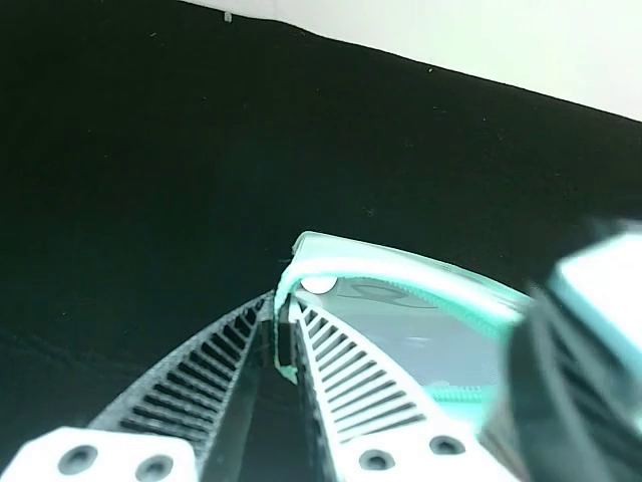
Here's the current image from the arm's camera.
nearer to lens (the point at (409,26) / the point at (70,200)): The point at (70,200).
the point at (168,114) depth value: 31.3 cm.
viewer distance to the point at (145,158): 30.4 cm.
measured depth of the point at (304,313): 13.4 cm.
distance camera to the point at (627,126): 35.6 cm.
